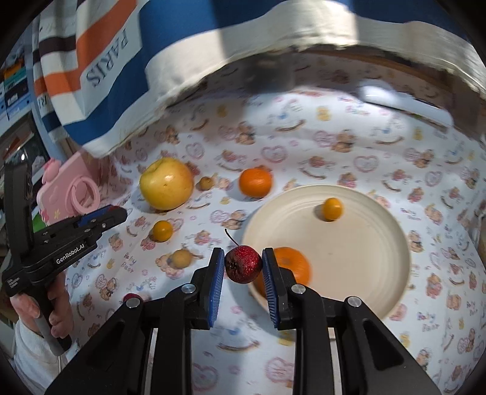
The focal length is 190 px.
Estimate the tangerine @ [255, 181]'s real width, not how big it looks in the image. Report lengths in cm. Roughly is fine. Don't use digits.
five centimetres
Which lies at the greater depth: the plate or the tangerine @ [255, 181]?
the tangerine
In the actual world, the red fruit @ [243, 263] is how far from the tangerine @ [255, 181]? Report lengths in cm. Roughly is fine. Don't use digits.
sixteen centimetres
